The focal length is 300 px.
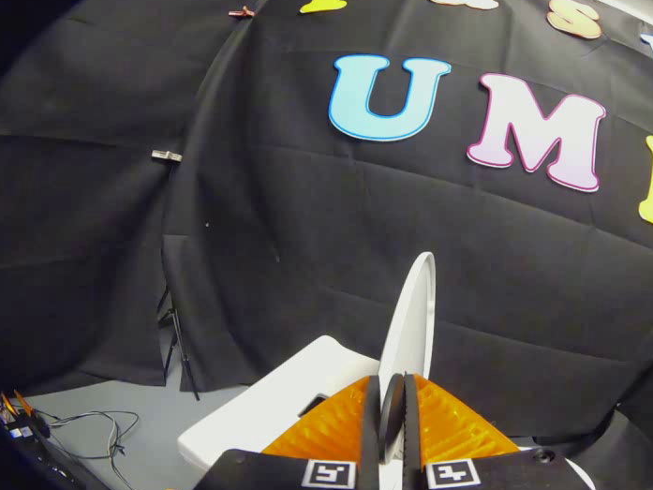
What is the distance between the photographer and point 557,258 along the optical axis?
0.624m

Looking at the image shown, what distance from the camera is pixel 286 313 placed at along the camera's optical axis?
1092 millimetres

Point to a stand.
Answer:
(176, 347)

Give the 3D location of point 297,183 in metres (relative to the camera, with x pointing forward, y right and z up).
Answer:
(0.939, -0.097, 0.222)

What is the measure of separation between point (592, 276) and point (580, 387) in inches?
18.74

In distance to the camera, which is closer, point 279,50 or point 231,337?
point 279,50

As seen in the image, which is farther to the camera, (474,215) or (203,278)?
(203,278)

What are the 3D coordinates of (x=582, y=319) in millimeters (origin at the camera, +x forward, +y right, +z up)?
(605, 715, -250)

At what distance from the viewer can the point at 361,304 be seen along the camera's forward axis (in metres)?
0.932

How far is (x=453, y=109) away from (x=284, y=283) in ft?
2.751

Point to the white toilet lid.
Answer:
(412, 323)

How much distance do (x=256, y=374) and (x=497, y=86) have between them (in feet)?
5.364

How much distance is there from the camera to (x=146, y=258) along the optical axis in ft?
3.610

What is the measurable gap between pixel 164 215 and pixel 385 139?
2.962 ft

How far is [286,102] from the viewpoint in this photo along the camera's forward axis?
0.907 metres

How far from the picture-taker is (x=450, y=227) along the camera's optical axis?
2.479 feet

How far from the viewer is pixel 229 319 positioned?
127.0cm

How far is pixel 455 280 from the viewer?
30.50 inches

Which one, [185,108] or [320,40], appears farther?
[185,108]
